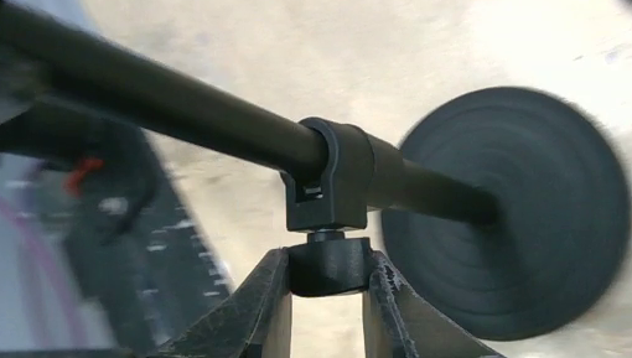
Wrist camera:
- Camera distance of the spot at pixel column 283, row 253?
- 13.5 cm
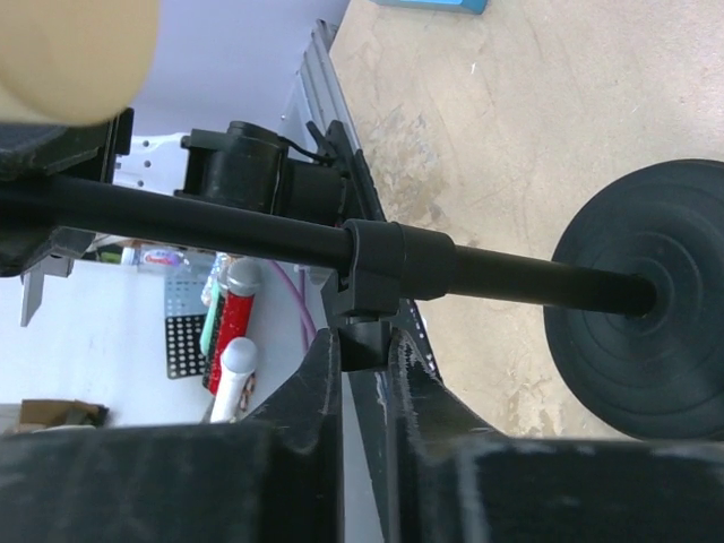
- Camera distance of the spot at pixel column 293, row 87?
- 71.0 cm
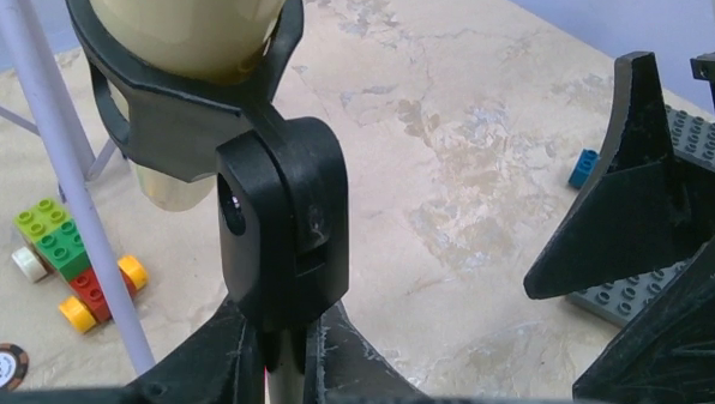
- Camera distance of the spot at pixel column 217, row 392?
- 7.0 cm
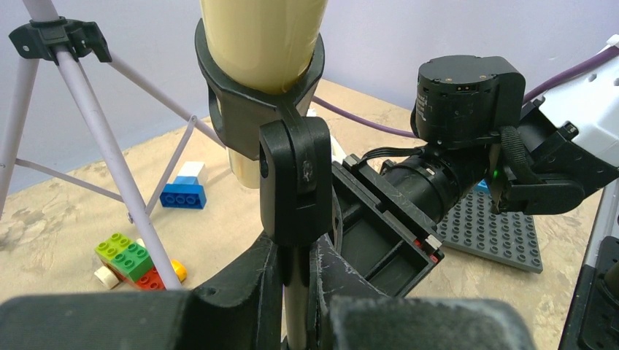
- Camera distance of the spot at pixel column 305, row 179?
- 8.6 cm
